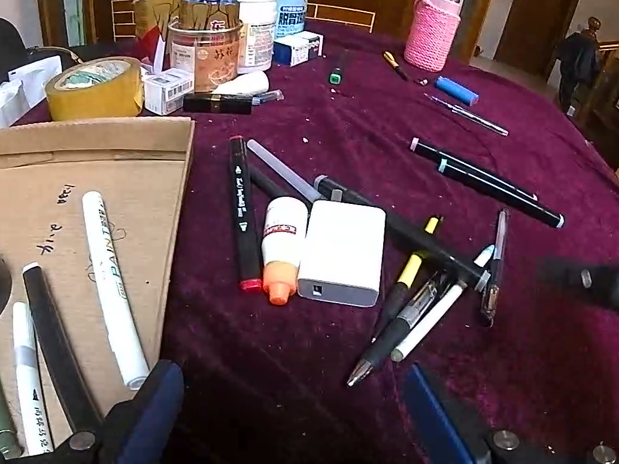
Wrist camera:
If the glue bottle at (284, 229) and the tape roll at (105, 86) were accidentally swapped, on which side of the tape roll would the glue bottle at (284, 229) then be, right or left?

left

If the arm must approach the tape roll from the side without crossing over the glue bottle at (284, 229) in the image, should it come from the right or left?

left

